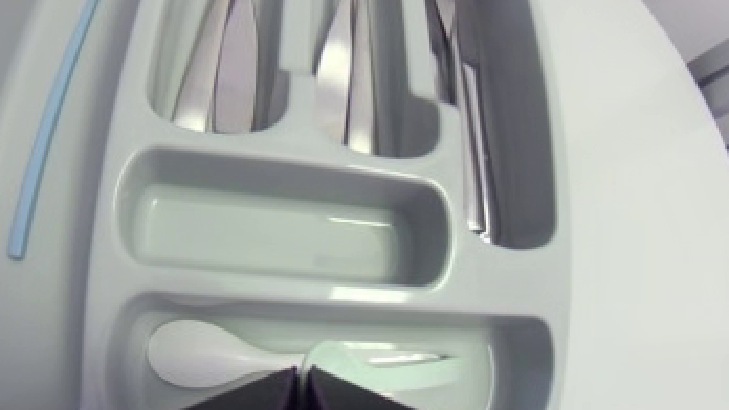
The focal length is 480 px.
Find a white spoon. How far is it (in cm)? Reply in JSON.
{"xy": [206, 346], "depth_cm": 18.7}
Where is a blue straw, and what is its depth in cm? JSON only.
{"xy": [55, 105], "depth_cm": 19.5}
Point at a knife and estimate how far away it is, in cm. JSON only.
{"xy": [464, 93], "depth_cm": 24.8}
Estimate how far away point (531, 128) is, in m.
0.218
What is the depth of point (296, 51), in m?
0.204
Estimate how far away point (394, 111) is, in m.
0.225
